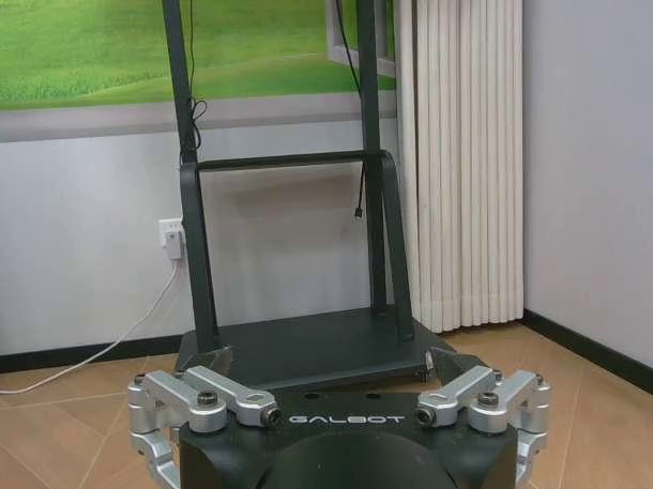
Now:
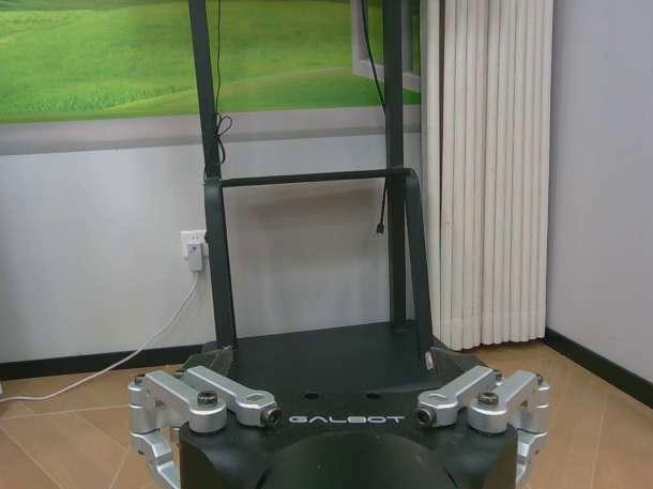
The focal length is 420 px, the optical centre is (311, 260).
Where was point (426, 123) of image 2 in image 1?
[401, 107]
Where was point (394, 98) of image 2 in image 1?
[369, 83]
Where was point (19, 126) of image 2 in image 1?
out of view
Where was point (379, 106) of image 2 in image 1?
[354, 92]
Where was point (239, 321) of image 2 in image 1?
[219, 309]
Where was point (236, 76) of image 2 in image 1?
[210, 63]
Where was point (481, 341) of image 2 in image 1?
[461, 324]
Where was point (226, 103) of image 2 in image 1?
[200, 88]
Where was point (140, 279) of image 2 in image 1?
[118, 270]
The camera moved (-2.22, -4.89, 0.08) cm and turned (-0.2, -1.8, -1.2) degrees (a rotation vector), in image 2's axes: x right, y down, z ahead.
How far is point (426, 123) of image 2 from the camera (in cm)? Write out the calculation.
Same point in image 1: (401, 107)
Lens distortion: small
With the camera's turn undone = (401, 107) rotated by (0.2, 1.8, 1.2) degrees = (418, 106)
Shift in y = 106 - 123 = -17 px
Pixels from centre = 106 - 260 = -154 px
Depth = (focal length × move down - pixels from centre × move ahead) / shift = (420 × (-4.89) - (-154) × 0.08) / (-17) = (-2053.8 - (-12.32)) / (-17) = -2041.48 / (-17) = 120.1 cm
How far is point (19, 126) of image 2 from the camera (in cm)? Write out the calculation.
Same point in image 1: out of view, so can't triangulate
Depth by eye ≈ 117.8 cm
